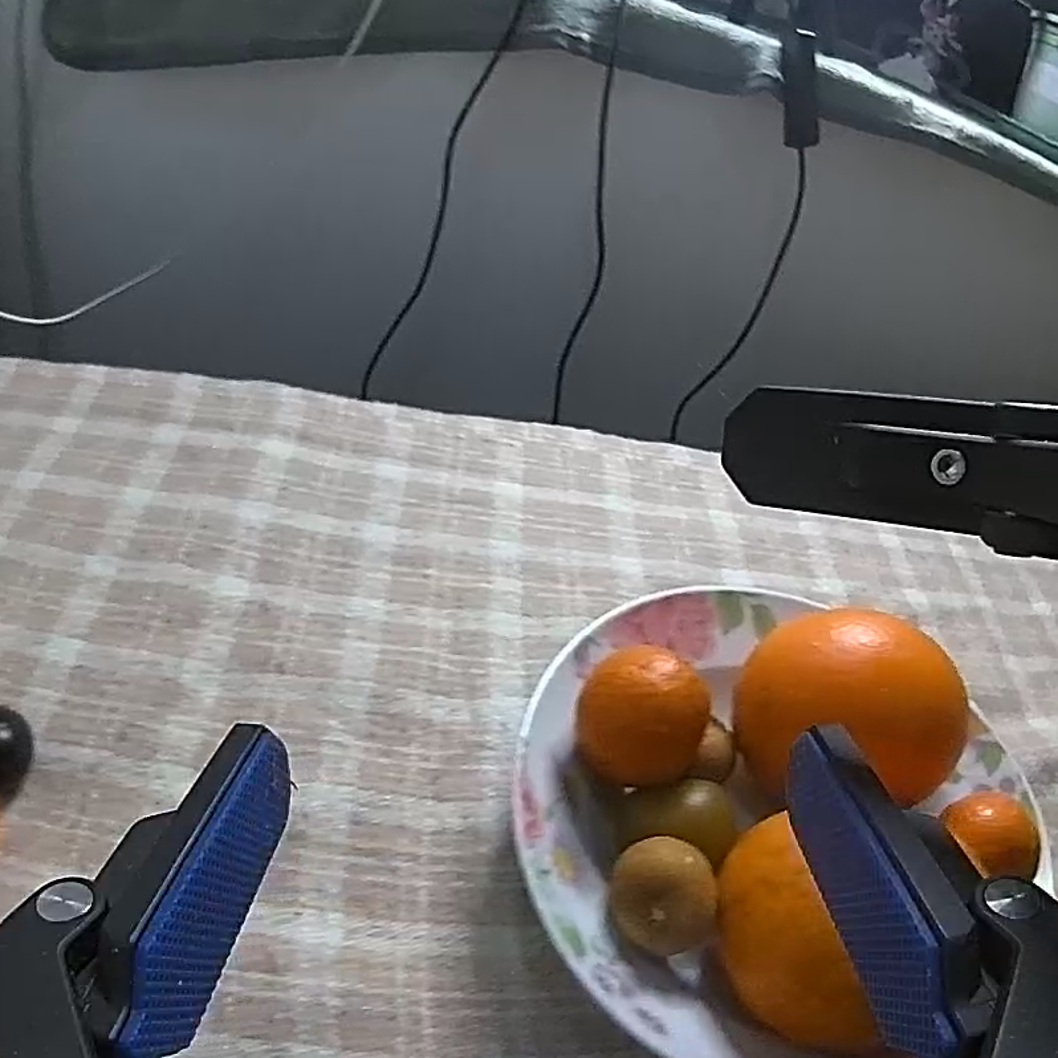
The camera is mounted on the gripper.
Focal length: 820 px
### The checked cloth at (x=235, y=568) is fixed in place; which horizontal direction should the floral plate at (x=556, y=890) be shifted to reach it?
Left.

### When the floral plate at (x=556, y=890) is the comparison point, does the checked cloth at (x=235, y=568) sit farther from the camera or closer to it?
Farther.

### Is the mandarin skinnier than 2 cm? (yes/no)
No.

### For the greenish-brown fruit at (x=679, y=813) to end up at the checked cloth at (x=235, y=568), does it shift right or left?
Left.

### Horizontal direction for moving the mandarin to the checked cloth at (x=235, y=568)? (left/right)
Left.

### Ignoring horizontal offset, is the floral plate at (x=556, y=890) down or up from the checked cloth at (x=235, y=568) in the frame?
Down.

